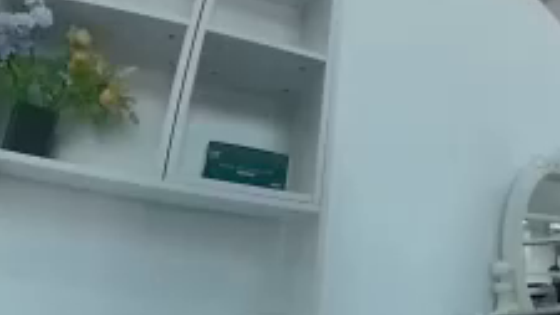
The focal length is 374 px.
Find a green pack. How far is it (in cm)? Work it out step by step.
Location: (247, 167)
Endpoints: (206, 159), (287, 172)
Apparent span = sqrt((287 - 206)**2 + (172 - 159)**2) = 82 px
Actual span ~ 15.6 cm
Distance = focal length * actual span / apparent span = 374 * 15.6 / 82 = 71.2 cm
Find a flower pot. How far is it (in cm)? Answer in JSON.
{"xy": [43, 88], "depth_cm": 62.4}
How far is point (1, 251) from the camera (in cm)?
65.5
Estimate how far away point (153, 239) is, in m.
0.797
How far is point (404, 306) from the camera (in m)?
0.989
